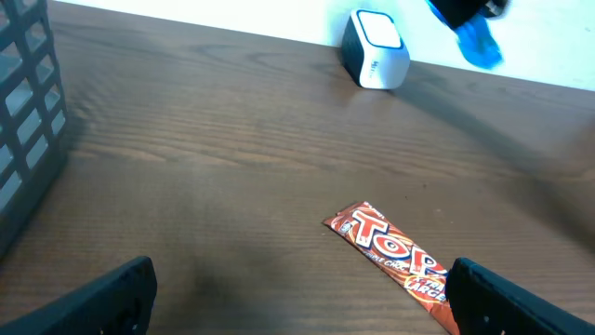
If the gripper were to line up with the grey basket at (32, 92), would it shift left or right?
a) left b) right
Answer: a) left
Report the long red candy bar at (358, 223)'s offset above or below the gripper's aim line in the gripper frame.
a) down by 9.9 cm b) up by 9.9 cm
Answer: a) down by 9.9 cm
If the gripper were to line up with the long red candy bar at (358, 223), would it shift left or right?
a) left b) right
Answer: b) right
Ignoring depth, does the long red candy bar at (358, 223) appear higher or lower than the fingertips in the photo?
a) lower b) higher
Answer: b) higher
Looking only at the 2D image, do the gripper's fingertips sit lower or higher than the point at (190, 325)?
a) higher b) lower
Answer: a) higher
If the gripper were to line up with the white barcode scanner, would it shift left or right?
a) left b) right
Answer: b) right
